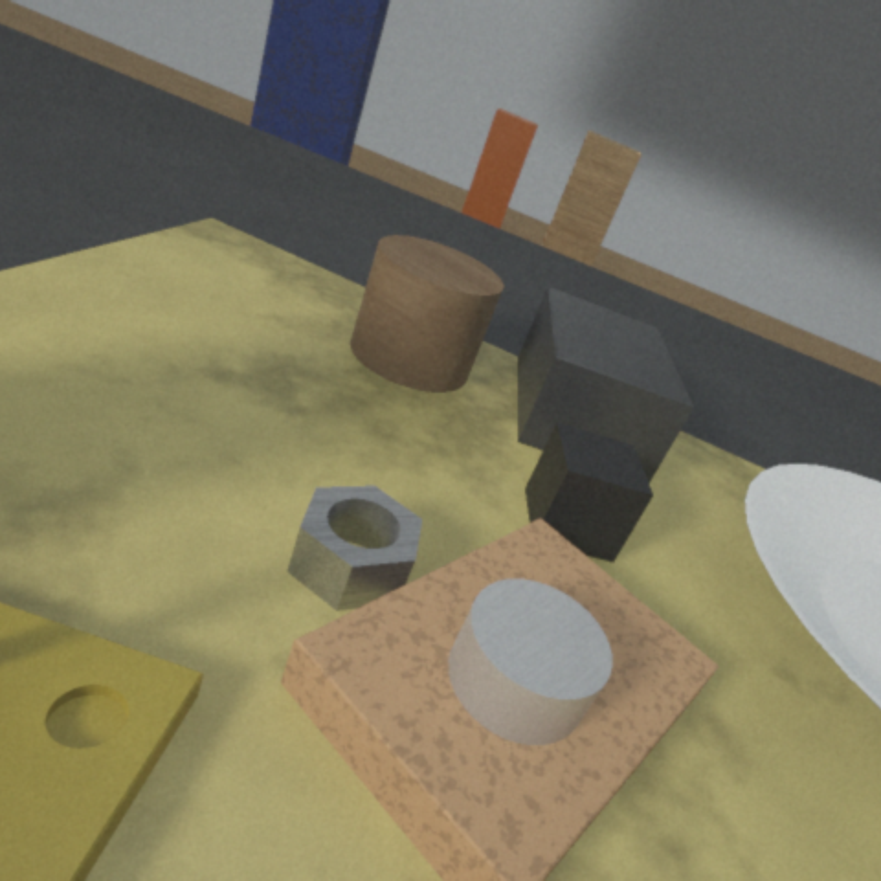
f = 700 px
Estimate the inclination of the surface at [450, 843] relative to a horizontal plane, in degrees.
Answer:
90 deg
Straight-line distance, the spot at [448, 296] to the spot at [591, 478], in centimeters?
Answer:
10.3 cm
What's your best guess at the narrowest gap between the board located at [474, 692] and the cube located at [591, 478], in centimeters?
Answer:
0.8 cm
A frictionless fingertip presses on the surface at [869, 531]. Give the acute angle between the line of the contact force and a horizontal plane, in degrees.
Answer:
65 deg
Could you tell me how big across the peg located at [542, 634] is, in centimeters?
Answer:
3.5 cm
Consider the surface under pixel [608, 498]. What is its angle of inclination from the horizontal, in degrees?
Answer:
90 deg
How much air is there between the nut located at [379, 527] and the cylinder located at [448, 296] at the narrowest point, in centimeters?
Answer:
10.1 cm
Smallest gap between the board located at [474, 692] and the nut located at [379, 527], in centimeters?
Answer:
0.4 cm
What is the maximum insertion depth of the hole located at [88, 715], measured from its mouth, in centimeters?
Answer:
0.3 cm
